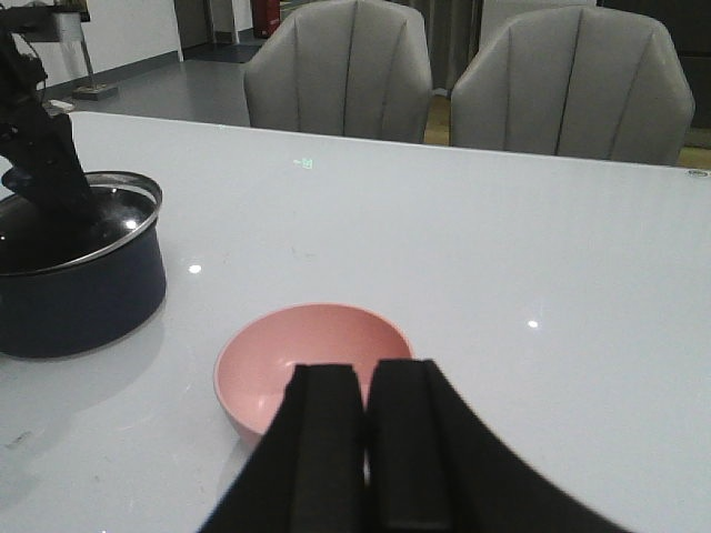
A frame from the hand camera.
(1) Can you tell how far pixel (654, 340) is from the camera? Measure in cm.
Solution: Its depth is about 46.9 cm.
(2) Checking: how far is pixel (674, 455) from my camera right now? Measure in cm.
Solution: Pixel (674, 455) sits about 36.6 cm away.
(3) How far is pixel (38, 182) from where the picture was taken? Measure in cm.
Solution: Depth: 43.2 cm.
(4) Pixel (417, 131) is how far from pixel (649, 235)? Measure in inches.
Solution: That's roughly 28.1 in.
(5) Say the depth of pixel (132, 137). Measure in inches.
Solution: It's about 37.6 in away.
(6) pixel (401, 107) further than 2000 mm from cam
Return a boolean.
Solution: False
